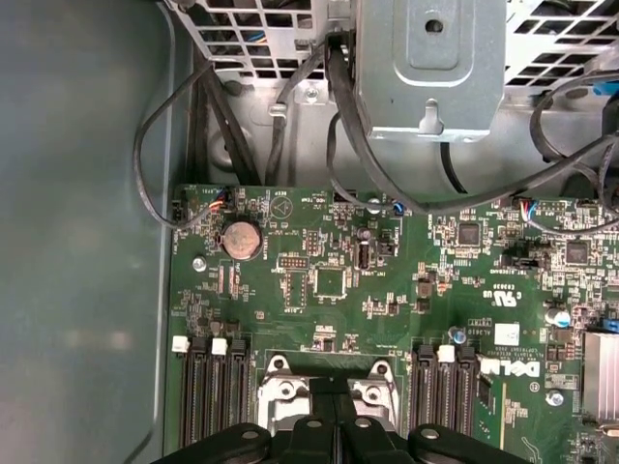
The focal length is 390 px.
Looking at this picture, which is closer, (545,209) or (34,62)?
(34,62)

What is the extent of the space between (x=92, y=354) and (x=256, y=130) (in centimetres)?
14.7

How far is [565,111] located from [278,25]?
17.3 centimetres

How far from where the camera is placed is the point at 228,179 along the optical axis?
23.0cm

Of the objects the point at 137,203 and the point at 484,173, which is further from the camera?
the point at 484,173

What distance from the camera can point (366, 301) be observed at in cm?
20.8

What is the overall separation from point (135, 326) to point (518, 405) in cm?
20.2

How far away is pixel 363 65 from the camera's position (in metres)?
0.129

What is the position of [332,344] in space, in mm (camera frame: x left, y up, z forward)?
(-13, -59, 208)

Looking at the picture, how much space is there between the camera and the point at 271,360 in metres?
0.210

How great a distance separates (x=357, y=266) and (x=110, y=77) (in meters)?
0.144

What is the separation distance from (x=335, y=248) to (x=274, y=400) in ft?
0.289

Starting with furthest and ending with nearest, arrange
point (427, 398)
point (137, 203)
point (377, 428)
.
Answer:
point (427, 398)
point (137, 203)
point (377, 428)

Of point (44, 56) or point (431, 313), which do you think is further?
point (431, 313)

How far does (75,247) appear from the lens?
0.445ft

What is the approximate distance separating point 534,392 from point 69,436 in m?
0.218

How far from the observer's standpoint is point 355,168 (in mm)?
225

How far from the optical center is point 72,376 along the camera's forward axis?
13.6 cm

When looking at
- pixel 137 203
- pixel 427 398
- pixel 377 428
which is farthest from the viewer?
pixel 427 398

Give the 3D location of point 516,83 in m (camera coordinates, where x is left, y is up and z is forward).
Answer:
(-0.116, 0.084, 0.210)

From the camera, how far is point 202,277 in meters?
0.212

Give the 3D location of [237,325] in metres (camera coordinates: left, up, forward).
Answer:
(0.038, -0.049, 0.209)

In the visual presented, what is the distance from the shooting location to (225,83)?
22.4cm
